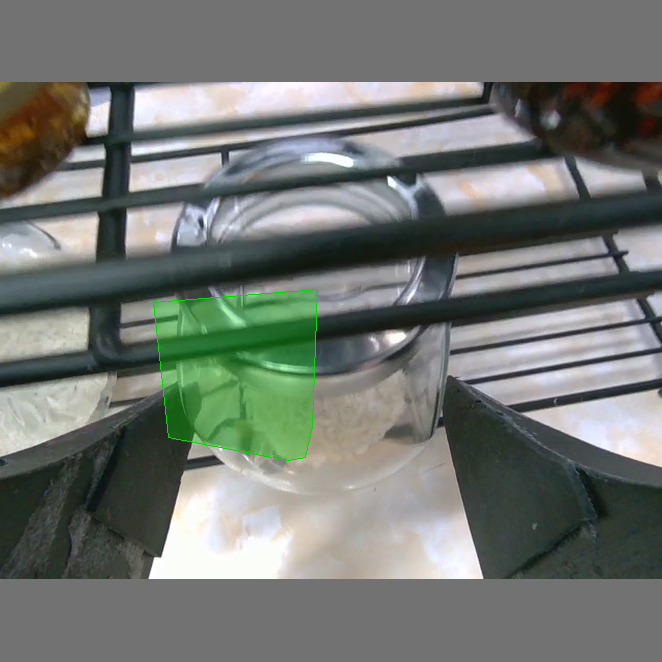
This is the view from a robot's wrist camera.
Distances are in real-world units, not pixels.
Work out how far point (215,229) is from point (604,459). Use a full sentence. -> The distance of point (215,229) from point (604,459) is about 0.099 metres.
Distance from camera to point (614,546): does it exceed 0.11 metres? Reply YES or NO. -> NO
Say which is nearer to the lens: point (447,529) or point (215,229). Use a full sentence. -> Depth-wise, of point (447,529) and point (215,229), the nearer is point (215,229).
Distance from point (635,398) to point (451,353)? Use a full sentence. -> The distance separating point (451,353) and point (635,398) is roughly 0.097 metres.
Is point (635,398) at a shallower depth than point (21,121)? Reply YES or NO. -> NO
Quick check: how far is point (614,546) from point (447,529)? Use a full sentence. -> From point (614,546) to point (447,529) it is 0.131 metres.
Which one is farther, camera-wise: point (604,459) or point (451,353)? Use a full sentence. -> Checking point (604,459) against point (451,353), the farther from the camera turns out to be point (451,353).
